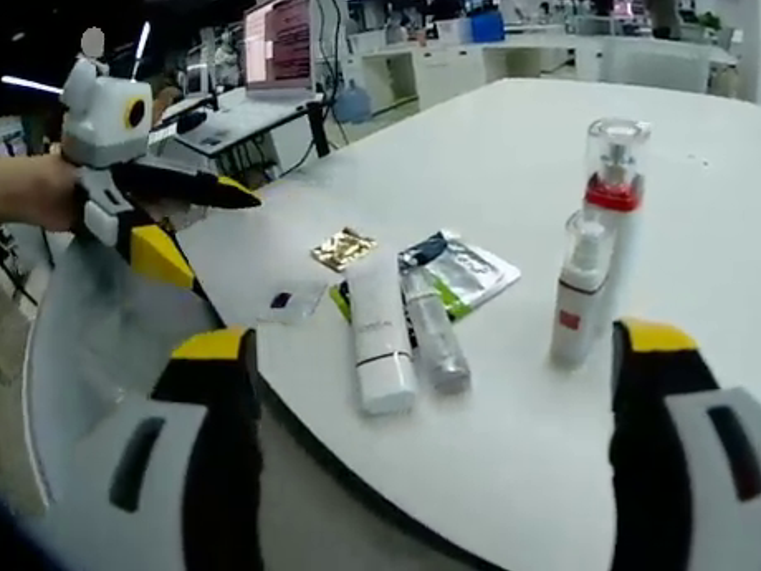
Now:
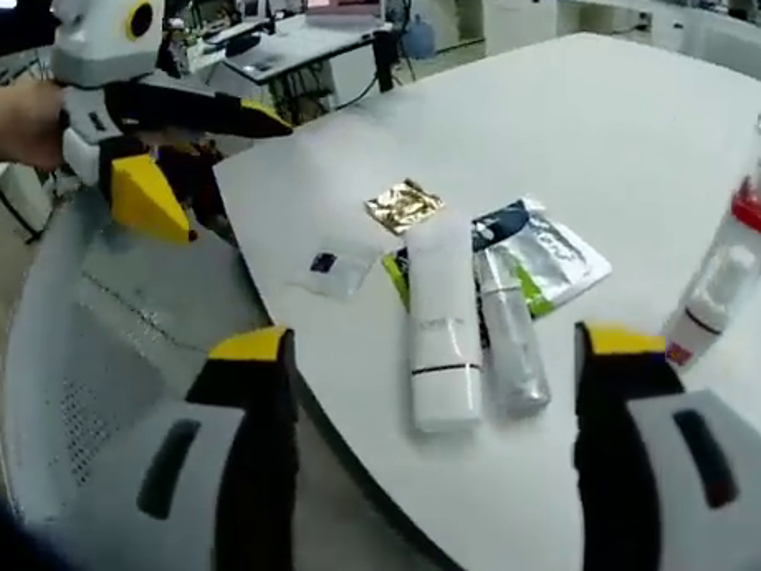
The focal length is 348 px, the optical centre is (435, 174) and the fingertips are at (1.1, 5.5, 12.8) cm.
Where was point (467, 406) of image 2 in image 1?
[399, 383]
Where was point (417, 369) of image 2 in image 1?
[359, 362]
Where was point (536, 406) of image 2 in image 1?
[458, 379]
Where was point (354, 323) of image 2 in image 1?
[309, 342]
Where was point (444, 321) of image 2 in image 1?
[377, 324]
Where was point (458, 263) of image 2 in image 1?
[387, 283]
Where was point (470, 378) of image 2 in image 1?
[399, 362]
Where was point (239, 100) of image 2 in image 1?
[216, 177]
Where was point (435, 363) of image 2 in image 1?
[372, 355]
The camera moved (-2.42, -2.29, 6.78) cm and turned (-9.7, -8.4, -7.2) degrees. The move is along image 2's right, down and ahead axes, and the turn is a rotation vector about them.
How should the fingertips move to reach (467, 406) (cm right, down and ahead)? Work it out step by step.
Match in image 1: (399, 383)
Lens distortion: too large to triangulate
Estimated depth ≈ 15.5 cm
Right of the camera ≈ 1.7 cm
Down from the camera ≈ 12.4 cm
From the fingertips = (right, down, depth) - fingertips = (1.7, 12.4, 15.5) - (1.1, 5.5, 12.8) = (0.6, 6.9, 2.7) cm
If I closed now, would that point be between the fingertips? no
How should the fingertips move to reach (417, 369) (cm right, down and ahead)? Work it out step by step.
Match in image 1: (359, 362)
Lens distortion: significant, but it mostly cancels in the depth
Without the rotation = (359, 362) rotated by (9.7, 8.4, 7.2) degrees = (397, 282)
Disparity in y = 282 - 369 = -87 px
Pixels from centre = 282 - 174 = 108 px
Depth = (focal length * move down - pixels from centre * move ahead) / disparity = (348 * (-2.29) - 108 * 6.78) / (-87) = (-796.92 - 732.24) / (-87) = -1529.16 / (-87) = 17.6 cm
Right of the camera ≈ -1.0 cm
Down from the camera ≈ 11.2 cm
From the fingertips = (right, down, depth) - fingertips = (-1.0, 11.2, 17.6) - (1.1, 5.5, 12.8) = (-2.1, 5.7, 4.8) cm
If I closed now, would that point be between the fingertips? no
